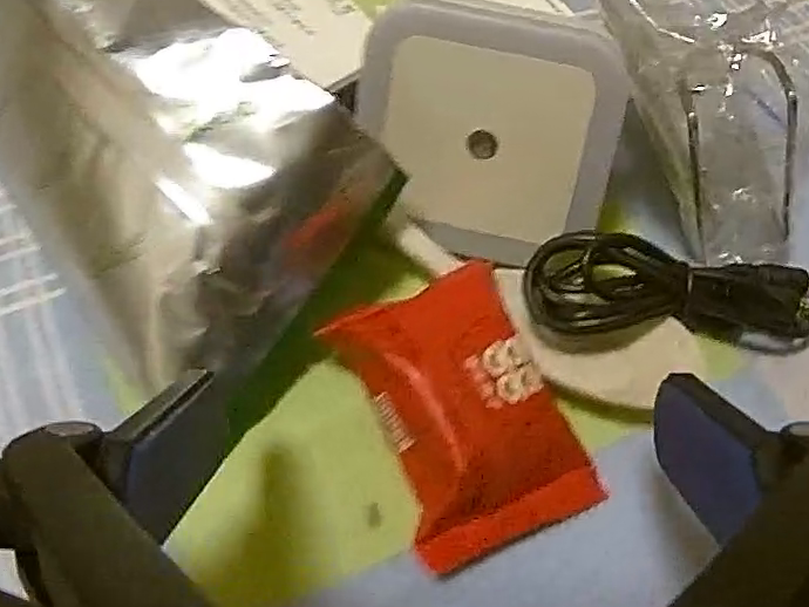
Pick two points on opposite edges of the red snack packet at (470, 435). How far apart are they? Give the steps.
Actual span ≈ 5.9 cm
Edge pixels: (408, 297), (518, 540)
Apparent span = √((518 - 408)² + (540 - 297)²) = 267 px
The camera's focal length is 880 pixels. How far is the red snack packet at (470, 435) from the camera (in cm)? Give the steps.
Depth = focal length × actual span / apparent span = 880 × 5.9 / 267 = 19.4 cm
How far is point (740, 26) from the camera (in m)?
0.20
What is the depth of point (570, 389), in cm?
20.6
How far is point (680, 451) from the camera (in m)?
0.13
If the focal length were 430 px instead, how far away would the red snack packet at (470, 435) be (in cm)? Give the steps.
Depth = focal length × actual span / apparent span = 430 × 5.9 / 267 = 9.5 cm
